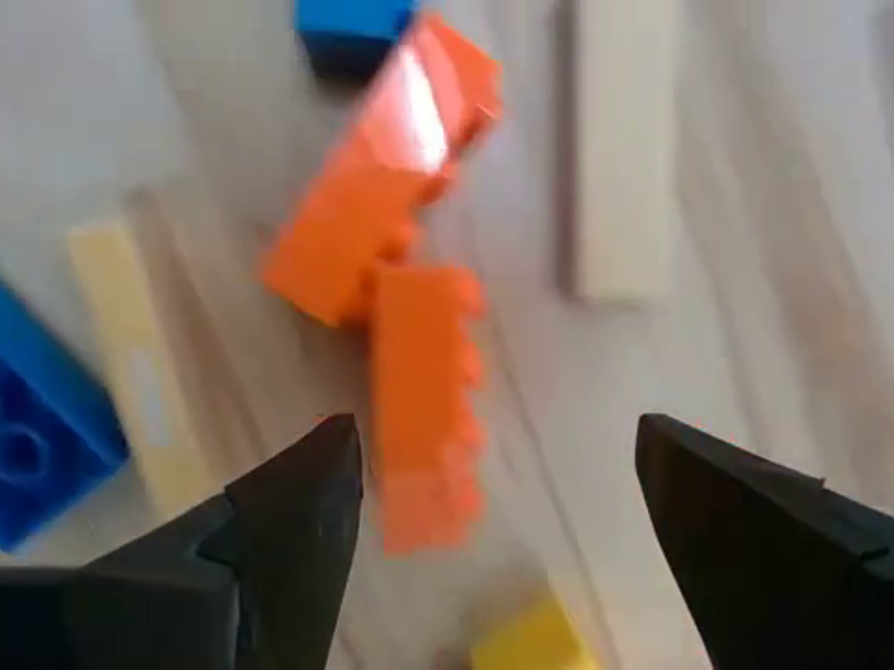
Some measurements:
Sorting the image centre and the tan bar by x ascending, which comes first, the object or the centre?
(A) the object (B) the centre
B
Suppose two copies of the tan bar slid sideways at the same speed in opposite directions. Which way, left or right, is the one that exits the photo first going?
(A) right (B) left
A
